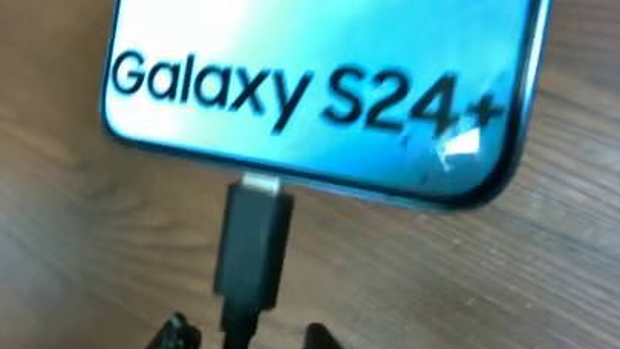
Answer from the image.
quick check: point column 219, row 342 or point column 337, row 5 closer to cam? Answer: point column 337, row 5
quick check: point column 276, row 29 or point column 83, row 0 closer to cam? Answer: point column 276, row 29
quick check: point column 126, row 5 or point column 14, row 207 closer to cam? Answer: point column 126, row 5
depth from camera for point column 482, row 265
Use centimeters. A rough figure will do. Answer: 25
